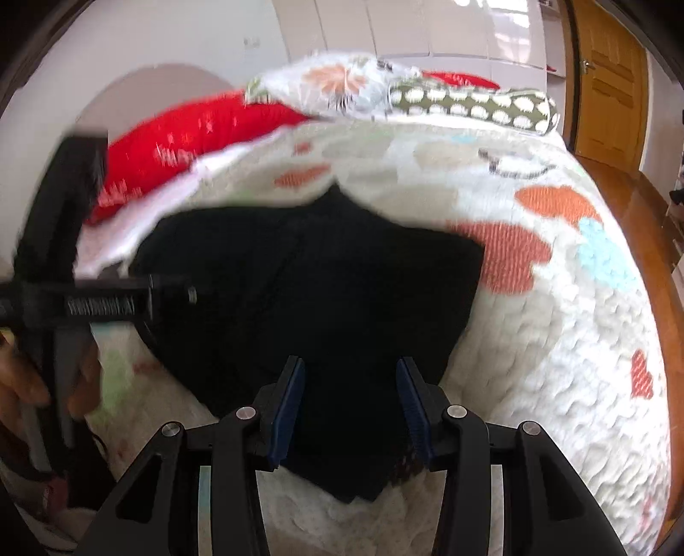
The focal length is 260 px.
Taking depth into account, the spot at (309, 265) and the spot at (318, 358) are 7.0 cm apart.
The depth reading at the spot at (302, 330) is 16.0 cm.
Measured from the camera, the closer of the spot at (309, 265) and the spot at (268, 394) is the spot at (268, 394).
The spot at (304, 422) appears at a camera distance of 12.6 cm.
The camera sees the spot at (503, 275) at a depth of 17.1 cm.
